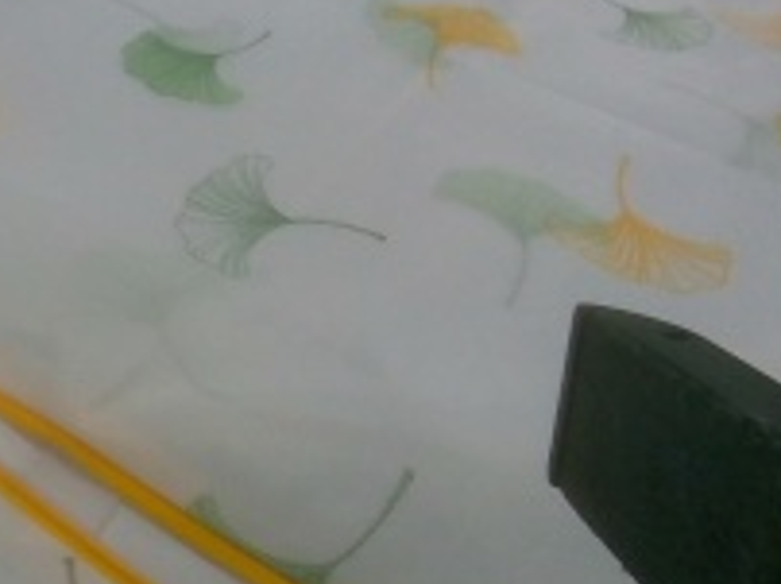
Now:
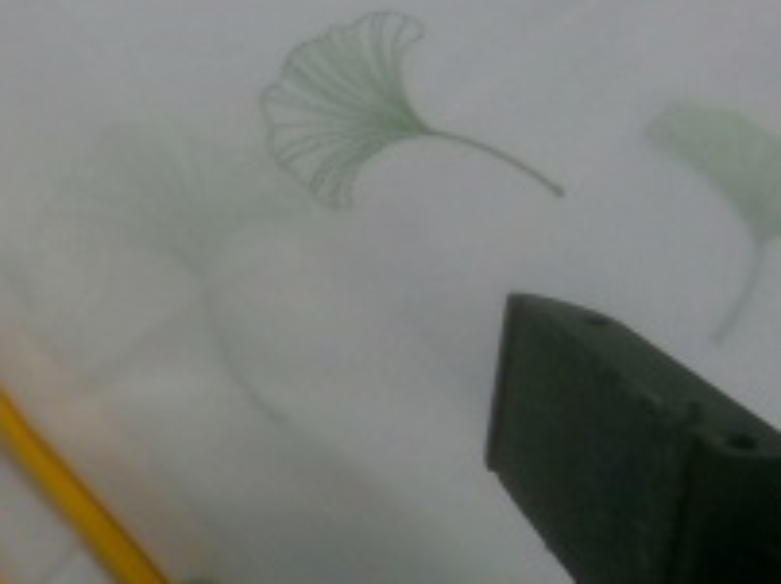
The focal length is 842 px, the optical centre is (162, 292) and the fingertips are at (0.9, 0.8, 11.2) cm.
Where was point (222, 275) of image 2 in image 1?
[173, 327]
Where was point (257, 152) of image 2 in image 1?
[179, 254]
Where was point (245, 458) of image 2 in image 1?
[211, 426]
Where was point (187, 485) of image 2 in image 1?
[178, 449]
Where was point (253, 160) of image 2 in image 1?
[178, 259]
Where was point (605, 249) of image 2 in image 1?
[421, 266]
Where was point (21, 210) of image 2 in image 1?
[36, 314]
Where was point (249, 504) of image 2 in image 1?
[220, 452]
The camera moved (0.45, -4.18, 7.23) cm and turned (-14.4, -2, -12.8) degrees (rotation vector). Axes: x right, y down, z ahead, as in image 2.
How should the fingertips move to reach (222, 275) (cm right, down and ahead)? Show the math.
Match in image 1: (173, 327)
Lens distortion: small
With the camera's turn undone = (173, 327) rotated by (14.4, 2, 12.8) degrees = (219, 119)
Parallax in y = 119 - 275 = -156 px
Pixels from centre = 119 - 292 = -173 px
Depth = (focal length * move down - pixels from centre * move ahead) / parallax = (842 * (-4.18) - (-173) * 7.23) / (-156) = (-3519.56 - (-1250.79)) / (-156) = -2268.77 / (-156) = 14.5 cm
Right of the camera = (x - centre x) * depth / focal length = (222 - 162) * 14.5 / 842 = 1.0 cm
Down from the camera = (y - centre y) * depth / focal length = (275 - 292) * 14.5 / 842 = -0.3 cm
From the fingertips = (right, down, depth) - fingertips = (1.0, -0.3, 14.5) - (0.9, 0.8, 11.2) = (0.1, -1.1, 3.3) cm
Between the fingers? no
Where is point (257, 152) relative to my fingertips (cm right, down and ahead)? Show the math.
Match in image 1: (179, 254)
Lens distortion: small
With the camera's turn undone = (179, 254) rotated by (14.4, 2, 12.8) degrees = (242, 45)
Parallax in y = 45 - 152 = -107 px
Pixels from centre = 45 - 292 = -247 px
Depth = (focal length * move down - pixels from centre * move ahead) / parallax = (842 * (-4.18) - (-247) * 7.23) / (-107) = (-3519.56 - (-1785.81)) / (-107) = -1733.75 / (-107) = 16.2 cm
Right of the camera = (x - centre x) * depth / focal length = (257 - 162) * 16.2 / 842 = 1.8 cm
Down from the camera = (y - centre y) * depth / focal length = (152 - 292) * 16.2 / 842 = -2.7 cm
From the fingertips = (right, down, depth) - fingertips = (1.8, -2.7, 16.2) - (0.9, 0.8, 11.2) = (0.9, -3.5, 5.0) cm
Between the fingers? no
